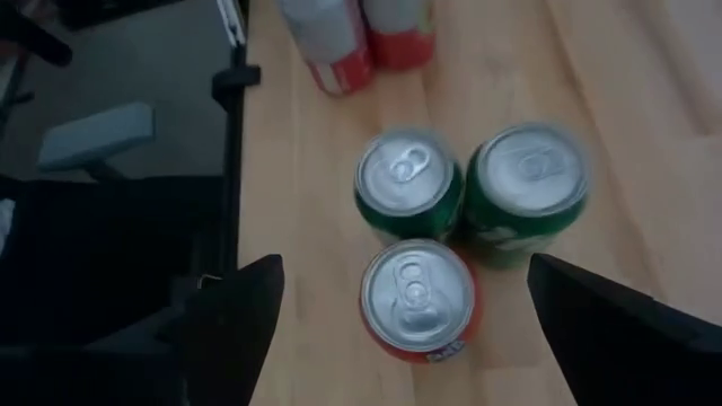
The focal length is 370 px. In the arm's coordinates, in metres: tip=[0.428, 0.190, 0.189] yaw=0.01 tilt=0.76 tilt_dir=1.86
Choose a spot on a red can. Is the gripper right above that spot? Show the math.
Red can: at (417, 303)
Where the gripper would land: (426, 298)
Error right in the image ≈ -0.005 m
Error up in the image ≈ -0.002 m
Image right, in the arm's axes = (cos(yaw), sin(yaw)) = (cos(0.01), sin(0.01)) = (1.000, 0.010)
Image up, in the arm's axes = (-sin(yaw), cos(yaw)) = (-0.010, 1.000)
Move = error right · image right + error up · image up = -0.005 · (1.000, 0.010) + (-0.002) · (-0.010, 1.000) = (-0.005, -0.002) m
Goal = tip + move = (0.428, 0.190) + (-0.005, -0.002) = (0.423, 0.188) m
Distance to move = √((-0.005)² + (-0.002)²) = 0.005 m
Lined up (within 0.02 m)? 0.005 < 0.02, so yes
